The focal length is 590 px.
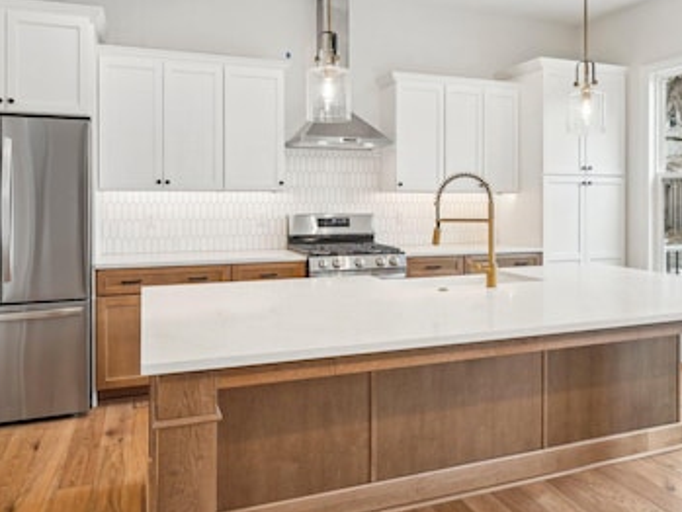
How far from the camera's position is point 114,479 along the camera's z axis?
9.17 feet

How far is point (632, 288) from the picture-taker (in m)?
2.51

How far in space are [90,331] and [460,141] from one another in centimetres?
305

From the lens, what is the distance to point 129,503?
2585mm

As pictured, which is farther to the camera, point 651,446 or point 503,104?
point 503,104

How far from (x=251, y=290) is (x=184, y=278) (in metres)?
1.46

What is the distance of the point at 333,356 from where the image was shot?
1.66 m

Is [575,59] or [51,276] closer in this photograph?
[51,276]

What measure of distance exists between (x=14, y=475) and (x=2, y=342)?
0.84 m

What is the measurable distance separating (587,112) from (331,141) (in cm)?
198

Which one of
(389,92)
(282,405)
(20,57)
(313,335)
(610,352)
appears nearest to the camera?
(313,335)

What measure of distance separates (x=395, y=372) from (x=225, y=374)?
0.92m

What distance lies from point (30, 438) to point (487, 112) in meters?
3.92

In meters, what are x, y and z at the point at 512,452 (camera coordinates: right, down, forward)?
(0.75, 0.84, 2.62)

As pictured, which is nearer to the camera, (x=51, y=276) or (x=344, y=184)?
(x=51, y=276)

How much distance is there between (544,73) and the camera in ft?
15.1

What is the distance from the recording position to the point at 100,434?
3.33 metres

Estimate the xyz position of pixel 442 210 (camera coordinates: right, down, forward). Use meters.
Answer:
(0.91, -0.42, 5.18)

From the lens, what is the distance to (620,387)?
2.80 metres

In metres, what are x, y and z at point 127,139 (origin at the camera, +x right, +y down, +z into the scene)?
(-1.41, -0.78, 3.88)

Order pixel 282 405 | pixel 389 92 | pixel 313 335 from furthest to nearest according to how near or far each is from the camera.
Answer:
pixel 389 92
pixel 282 405
pixel 313 335

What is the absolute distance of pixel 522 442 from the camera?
2633 mm

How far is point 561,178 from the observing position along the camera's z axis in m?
4.74
